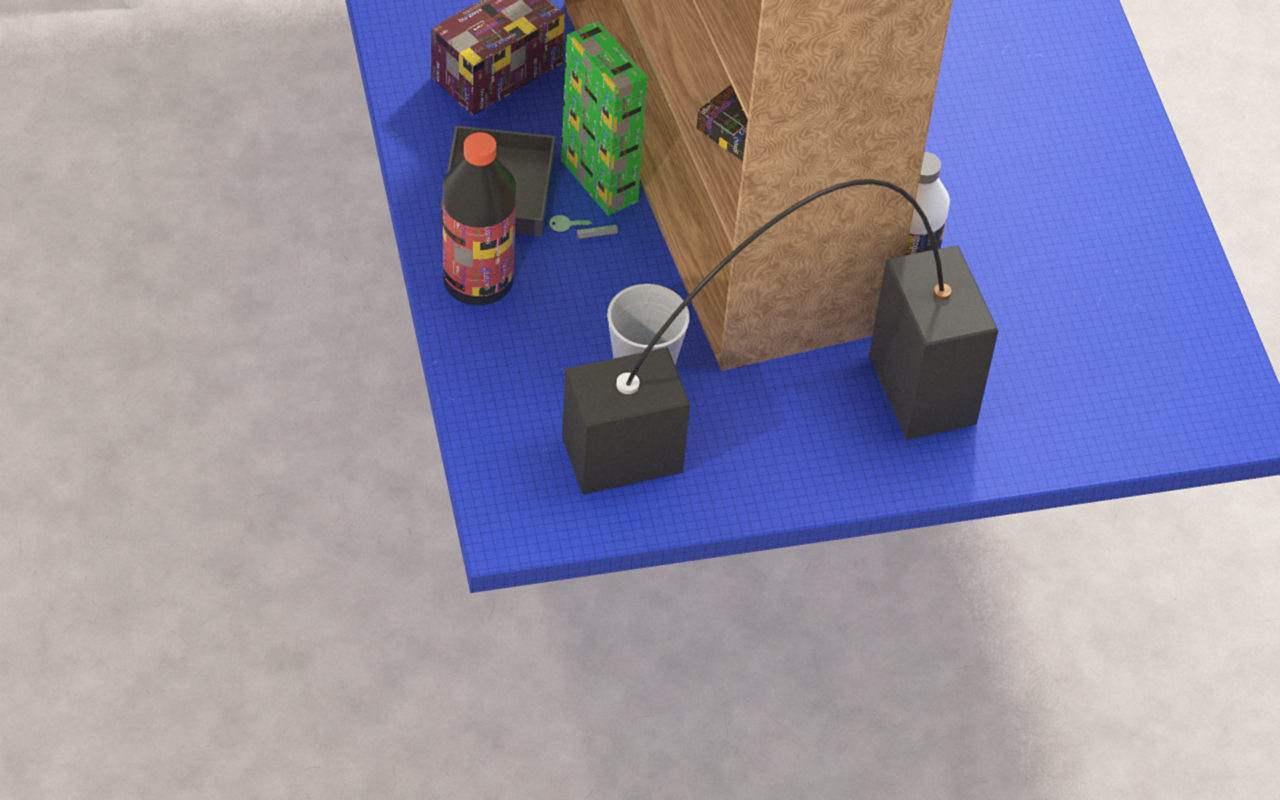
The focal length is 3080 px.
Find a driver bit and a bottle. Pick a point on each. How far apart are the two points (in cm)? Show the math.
Driver bit: pixel (597, 232), depth ≈ 308.1 cm
Bottle: pixel (479, 225), depth ≈ 292.9 cm
Gap across the image ≈ 11.0 cm
Depth gap = 308.1 - 292.9 = 15.2 cm
Straight-line distance = √(gap across the image² + depth gap²) = √(11.0² + 15.2²) = 18.8 cm
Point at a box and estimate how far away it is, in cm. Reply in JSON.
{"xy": [603, 117], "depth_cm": 300.8}
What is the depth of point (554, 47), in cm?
319.7
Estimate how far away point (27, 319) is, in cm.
399.3
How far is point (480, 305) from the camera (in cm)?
302.6
